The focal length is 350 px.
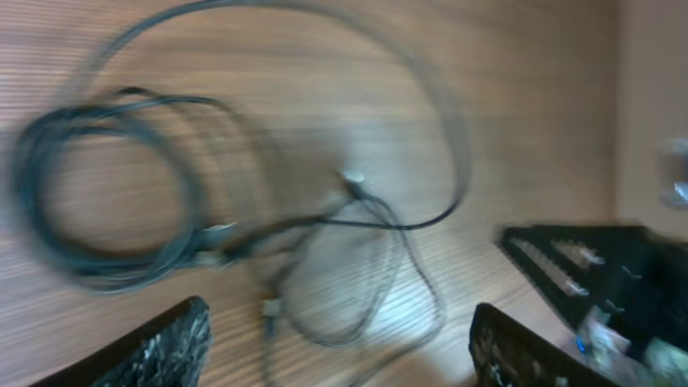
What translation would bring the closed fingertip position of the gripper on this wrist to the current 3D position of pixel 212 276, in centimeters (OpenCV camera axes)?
(-9.1, 2.3, 14.5)

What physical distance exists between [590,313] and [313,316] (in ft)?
0.641

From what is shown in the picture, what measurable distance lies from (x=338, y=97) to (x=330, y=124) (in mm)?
24

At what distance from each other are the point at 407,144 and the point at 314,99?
0.110 metres

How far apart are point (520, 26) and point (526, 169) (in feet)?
0.613

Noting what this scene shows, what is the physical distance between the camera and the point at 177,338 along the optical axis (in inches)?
3.06

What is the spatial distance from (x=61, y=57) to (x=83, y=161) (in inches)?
2.21

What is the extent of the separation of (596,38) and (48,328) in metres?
0.787

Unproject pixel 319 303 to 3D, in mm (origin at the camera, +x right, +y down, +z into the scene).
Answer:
(-21, 92, 295)

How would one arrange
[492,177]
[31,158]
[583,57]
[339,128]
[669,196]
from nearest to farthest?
[31,158], [339,128], [492,177], [583,57], [669,196]

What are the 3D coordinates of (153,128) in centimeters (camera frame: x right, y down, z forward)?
(-11.8, -4.1, 21.3)

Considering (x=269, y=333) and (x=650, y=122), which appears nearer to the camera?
(x=269, y=333)

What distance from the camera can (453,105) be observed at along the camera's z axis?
0.379m

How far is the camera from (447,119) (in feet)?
1.227

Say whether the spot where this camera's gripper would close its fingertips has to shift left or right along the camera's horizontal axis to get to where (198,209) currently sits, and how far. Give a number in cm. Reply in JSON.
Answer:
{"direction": "left", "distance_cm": 9.7}

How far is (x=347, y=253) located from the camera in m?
0.308

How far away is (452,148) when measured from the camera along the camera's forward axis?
382mm

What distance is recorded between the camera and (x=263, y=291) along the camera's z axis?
264 millimetres

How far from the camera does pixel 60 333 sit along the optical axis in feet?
0.635

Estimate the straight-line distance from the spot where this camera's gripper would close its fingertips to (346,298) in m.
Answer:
0.225

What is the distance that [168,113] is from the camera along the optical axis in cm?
21.7

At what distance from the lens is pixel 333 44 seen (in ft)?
0.935

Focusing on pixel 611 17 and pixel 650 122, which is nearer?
pixel 611 17

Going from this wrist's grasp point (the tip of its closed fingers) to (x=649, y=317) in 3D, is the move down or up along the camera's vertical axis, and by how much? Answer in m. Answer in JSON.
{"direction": "down", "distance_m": 0.033}

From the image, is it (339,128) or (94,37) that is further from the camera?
(339,128)

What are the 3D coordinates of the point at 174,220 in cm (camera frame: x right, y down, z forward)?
(-10.9, 1.7, 22.3)

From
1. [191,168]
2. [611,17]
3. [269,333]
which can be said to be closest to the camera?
[191,168]
